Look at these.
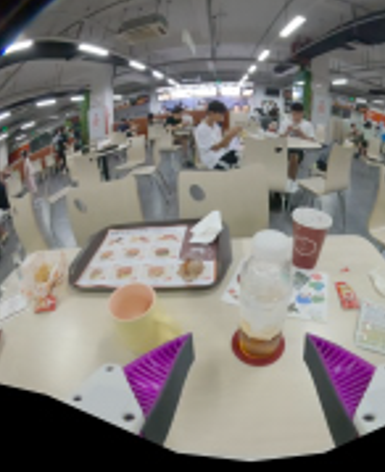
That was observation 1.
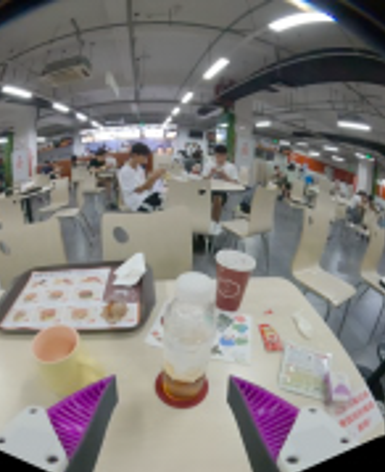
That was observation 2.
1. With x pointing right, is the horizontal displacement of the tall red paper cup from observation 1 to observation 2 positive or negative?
Negative
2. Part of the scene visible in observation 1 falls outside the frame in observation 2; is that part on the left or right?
Left
